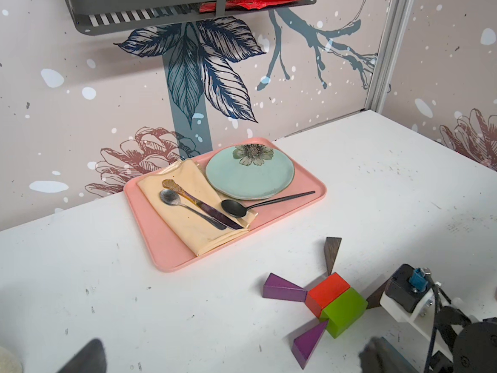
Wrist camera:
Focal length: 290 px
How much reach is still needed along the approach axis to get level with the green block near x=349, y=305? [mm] 222 mm
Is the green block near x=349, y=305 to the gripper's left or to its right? right
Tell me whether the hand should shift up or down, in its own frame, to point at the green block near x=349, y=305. down
